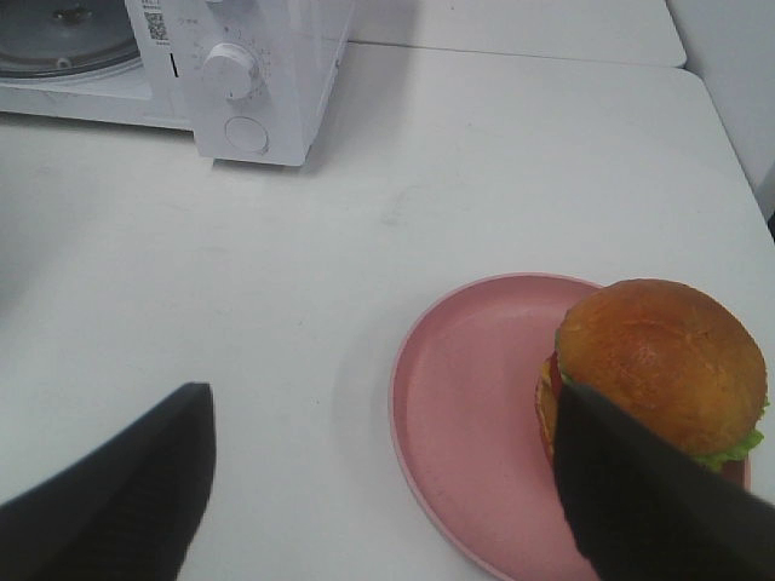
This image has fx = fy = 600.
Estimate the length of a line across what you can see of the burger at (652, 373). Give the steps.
Physical span: about 12.0 cm
Edges: (543, 367), (766, 380)
Span in the image = sqrt((766 - 543)^2 + (380 - 367)^2) = 223 px
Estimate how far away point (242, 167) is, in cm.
54.8
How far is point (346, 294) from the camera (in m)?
0.450
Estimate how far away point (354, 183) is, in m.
0.536
